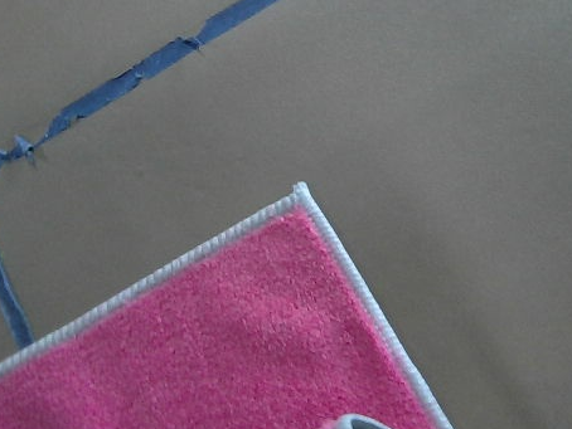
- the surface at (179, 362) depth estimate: 253 mm
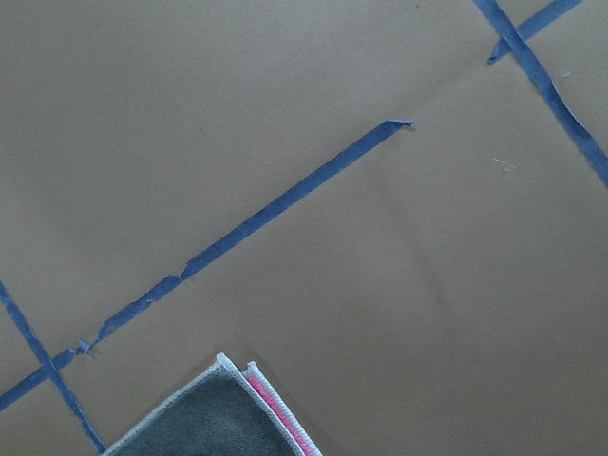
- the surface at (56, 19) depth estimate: 320 mm
